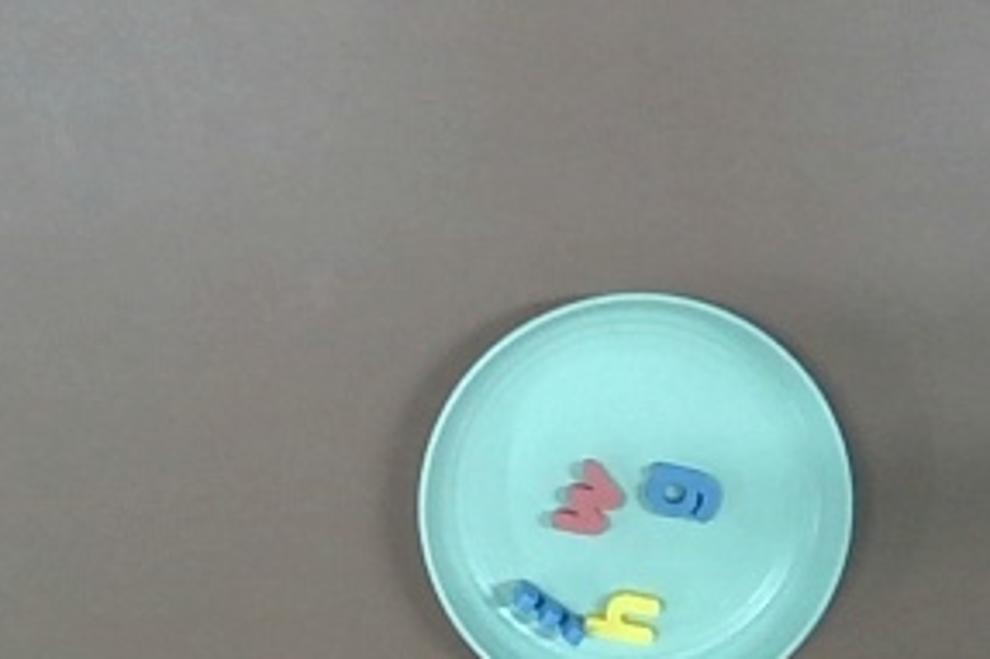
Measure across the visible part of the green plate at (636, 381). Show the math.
Real span ≈ 19.6 cm
Edge pixels: (422, 507), (850, 507)
Span in the image = 850 - 422 = 428 px
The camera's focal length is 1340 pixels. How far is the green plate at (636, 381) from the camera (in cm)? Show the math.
Depth = focal length × real span / span in the image = 1340 × 19.6 / 428 = 61.4 cm
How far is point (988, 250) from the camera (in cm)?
63.2
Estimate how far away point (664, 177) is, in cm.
62.9
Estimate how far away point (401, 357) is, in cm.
63.3
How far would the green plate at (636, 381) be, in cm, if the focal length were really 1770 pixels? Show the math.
Depth = focal length × real span / span in the image = 1770 × 19.6 / 428 = 81.1 cm
